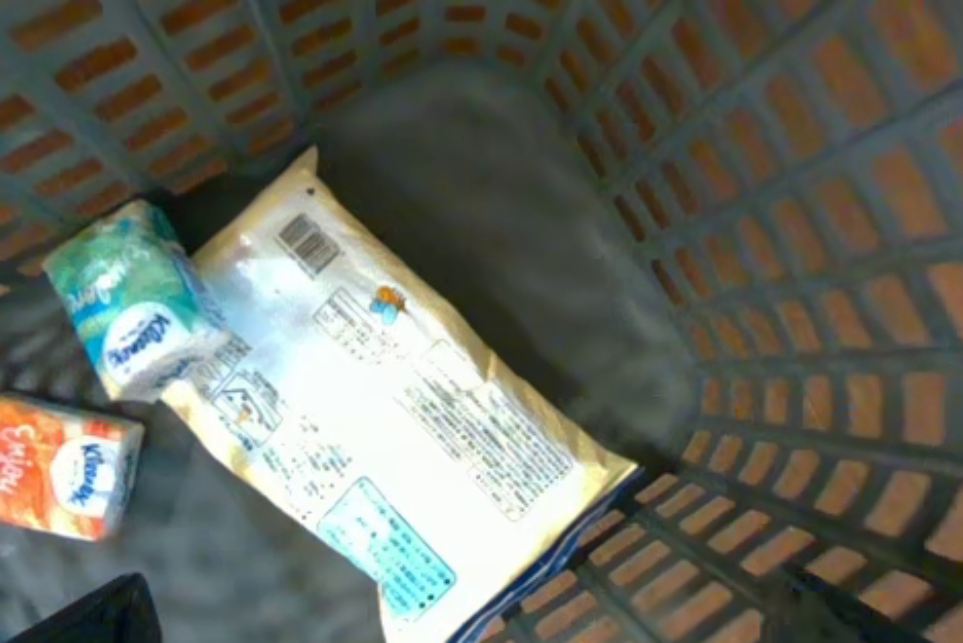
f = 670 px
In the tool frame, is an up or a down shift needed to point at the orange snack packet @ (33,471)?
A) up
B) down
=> B) down
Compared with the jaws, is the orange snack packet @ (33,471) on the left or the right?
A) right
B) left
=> B) left
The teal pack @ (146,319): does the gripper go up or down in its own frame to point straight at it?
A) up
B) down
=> B) down
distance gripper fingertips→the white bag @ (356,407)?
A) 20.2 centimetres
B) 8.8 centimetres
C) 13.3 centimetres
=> A) 20.2 centimetres
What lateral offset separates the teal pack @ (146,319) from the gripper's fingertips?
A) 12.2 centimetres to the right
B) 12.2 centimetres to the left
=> B) 12.2 centimetres to the left
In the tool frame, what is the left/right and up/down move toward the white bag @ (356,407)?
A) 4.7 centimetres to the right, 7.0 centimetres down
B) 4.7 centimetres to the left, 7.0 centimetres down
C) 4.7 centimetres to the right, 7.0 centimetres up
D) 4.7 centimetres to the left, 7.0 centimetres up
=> B) 4.7 centimetres to the left, 7.0 centimetres down
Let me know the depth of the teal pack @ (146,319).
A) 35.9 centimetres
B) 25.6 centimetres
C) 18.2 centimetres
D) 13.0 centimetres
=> B) 25.6 centimetres
